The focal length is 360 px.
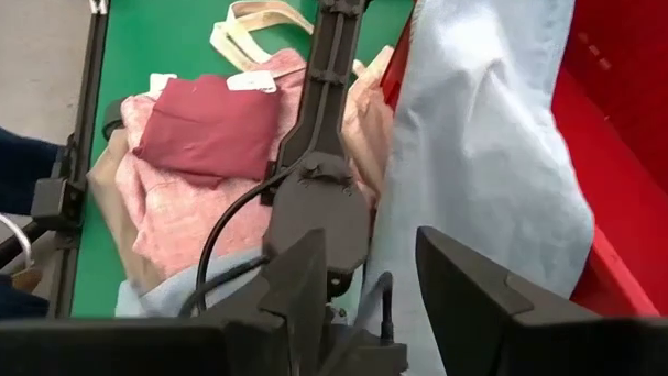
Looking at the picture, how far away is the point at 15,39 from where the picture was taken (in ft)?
4.516

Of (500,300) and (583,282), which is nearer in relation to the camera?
(500,300)

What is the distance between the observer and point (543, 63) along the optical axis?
0.381 meters

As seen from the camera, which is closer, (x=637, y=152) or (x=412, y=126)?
(x=412, y=126)

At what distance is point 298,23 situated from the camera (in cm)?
58.8

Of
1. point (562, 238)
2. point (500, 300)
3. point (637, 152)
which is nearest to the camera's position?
point (500, 300)

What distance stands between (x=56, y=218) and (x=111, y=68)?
24.0 cm

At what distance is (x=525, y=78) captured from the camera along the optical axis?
1.250ft

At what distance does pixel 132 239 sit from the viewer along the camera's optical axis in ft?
1.244

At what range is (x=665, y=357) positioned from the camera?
36mm

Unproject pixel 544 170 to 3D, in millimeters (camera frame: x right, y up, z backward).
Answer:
(193, 16, -324)

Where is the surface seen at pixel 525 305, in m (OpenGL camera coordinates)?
(0.034, -0.021, -0.063)

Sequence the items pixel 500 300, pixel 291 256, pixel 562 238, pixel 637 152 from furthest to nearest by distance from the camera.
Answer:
pixel 637 152 → pixel 562 238 → pixel 291 256 → pixel 500 300

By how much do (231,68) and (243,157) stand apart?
0.227 metres

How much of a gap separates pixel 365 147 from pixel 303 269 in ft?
1.447

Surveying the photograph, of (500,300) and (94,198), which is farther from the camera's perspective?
(94,198)

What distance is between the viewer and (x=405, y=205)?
36.7cm

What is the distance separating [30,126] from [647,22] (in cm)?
172.6

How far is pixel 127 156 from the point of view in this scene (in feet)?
1.238

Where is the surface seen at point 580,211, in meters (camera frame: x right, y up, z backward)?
(0.221, -0.021, -0.316)

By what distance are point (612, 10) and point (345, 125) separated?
57.3 centimetres

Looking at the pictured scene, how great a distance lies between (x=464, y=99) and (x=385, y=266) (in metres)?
0.184

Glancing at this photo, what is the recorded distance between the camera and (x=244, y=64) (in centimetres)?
54.2
